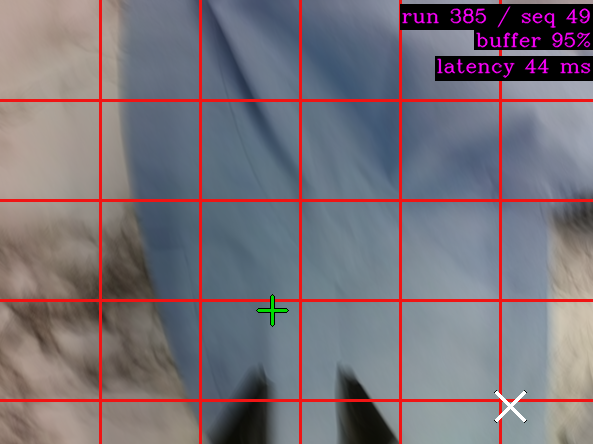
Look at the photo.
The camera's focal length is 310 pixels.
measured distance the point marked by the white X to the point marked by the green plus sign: 306 mm
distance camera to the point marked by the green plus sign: 164 mm
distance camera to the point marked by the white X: 256 mm
